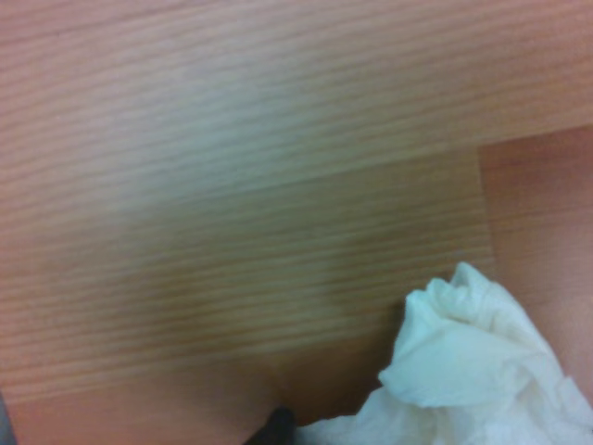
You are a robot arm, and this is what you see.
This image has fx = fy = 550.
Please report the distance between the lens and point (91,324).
5.2in.
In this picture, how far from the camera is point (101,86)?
4.9in.
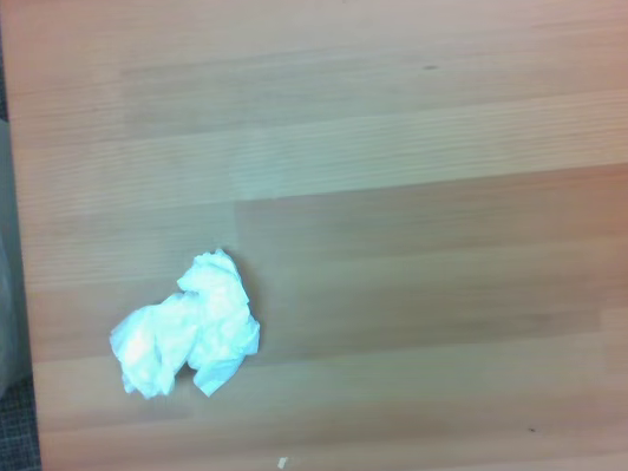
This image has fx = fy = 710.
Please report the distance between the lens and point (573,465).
17.6in.
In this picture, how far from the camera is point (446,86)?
17.9in.
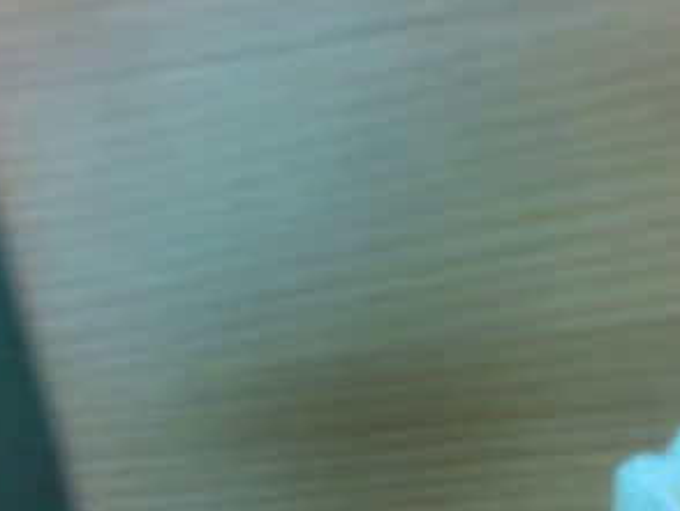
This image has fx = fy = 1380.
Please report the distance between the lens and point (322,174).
7.9in.
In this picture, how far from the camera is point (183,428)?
8.3in.
